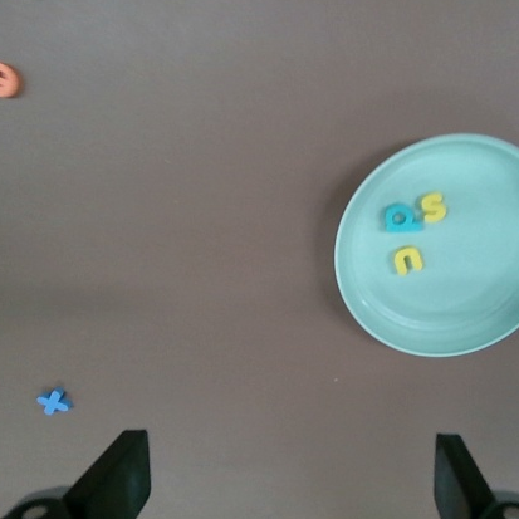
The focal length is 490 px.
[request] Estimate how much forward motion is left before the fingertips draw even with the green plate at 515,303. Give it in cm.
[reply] 28.1 cm
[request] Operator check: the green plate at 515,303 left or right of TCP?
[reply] right
